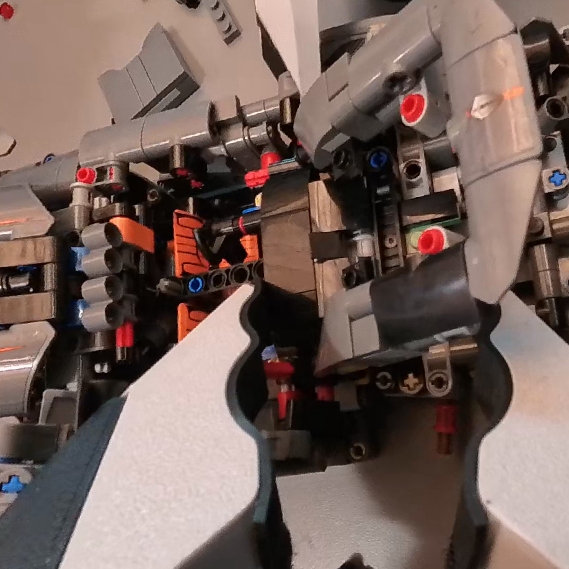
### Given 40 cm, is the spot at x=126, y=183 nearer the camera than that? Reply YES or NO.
YES

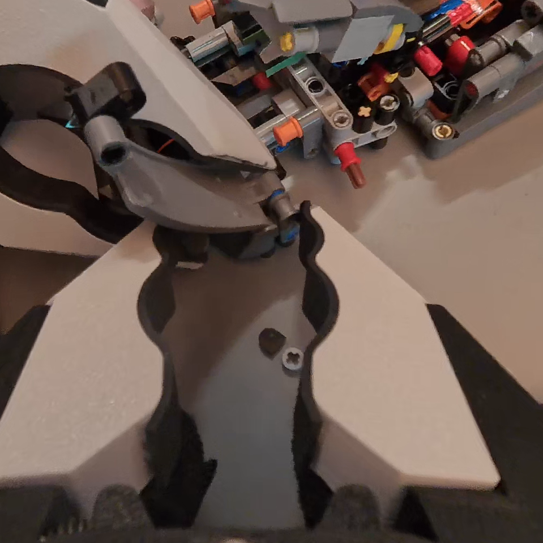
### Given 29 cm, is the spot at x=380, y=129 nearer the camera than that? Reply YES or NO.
YES

